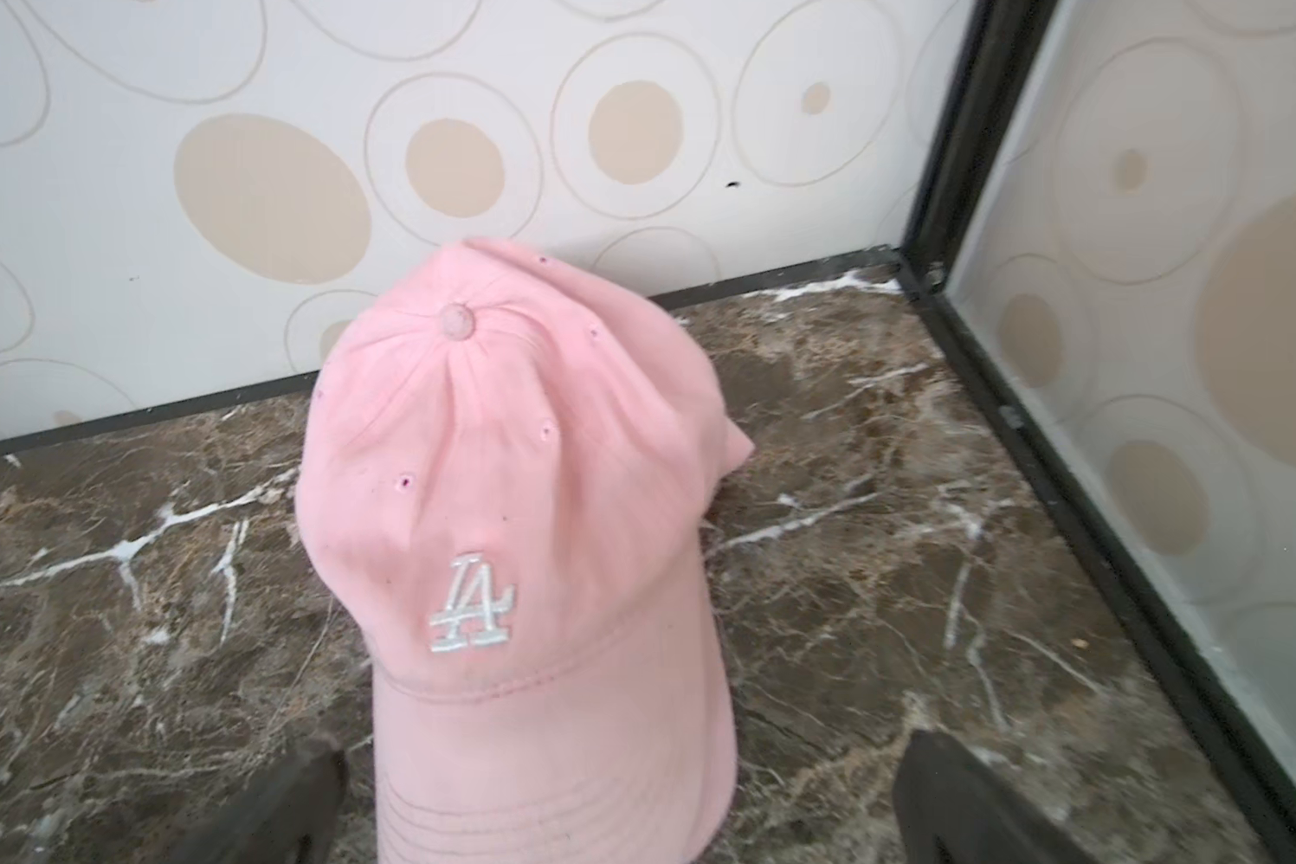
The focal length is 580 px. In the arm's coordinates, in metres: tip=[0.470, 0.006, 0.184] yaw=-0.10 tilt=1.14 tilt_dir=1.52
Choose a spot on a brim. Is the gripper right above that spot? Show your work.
Brim: pixel (543, 817)
Spot straight below the gripper: (669, 850)
Gap right in the picture ~ -0.039 m
Gap up in the picture ~ 0.007 m
Picture right, in the arm's axes = (cos(yaw), sin(yaw)) = (cos(-0.10), sin(-0.10)) = (0.995, -0.100)
Picture up, in the arm's axes = (-sin(yaw), cos(yaw)) = (0.100, 0.995)
Move = gap right * picture right + gap up * picture up = -0.039 * (0.995, -0.100) + 0.007 * (0.100, 0.995) = (-0.038, 0.011) m
Goal = tip + move = (0.470, 0.006) + (-0.038, 0.011) = (0.432, 0.017) m
Length of the move = sqrt((-0.038)**2 + 0.011**2) = 0.040 m
Lined up (within 0.02 m)? 0.040 >= 0.02, so no
